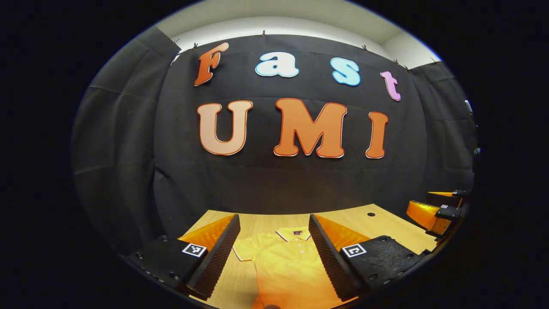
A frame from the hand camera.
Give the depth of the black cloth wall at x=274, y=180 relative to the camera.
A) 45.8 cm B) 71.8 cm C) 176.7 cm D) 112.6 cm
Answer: B) 71.8 cm
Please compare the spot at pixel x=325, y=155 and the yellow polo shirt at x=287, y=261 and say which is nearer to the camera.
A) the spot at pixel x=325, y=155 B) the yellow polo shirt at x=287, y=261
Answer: B) the yellow polo shirt at x=287, y=261
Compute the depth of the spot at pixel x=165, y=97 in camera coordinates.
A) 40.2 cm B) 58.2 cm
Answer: B) 58.2 cm
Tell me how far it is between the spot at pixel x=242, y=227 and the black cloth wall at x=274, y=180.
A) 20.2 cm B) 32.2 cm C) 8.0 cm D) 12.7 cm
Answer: B) 32.2 cm
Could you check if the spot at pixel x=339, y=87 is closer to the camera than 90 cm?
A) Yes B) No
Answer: A) Yes
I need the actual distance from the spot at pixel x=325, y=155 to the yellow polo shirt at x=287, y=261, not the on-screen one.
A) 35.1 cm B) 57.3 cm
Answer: B) 57.3 cm
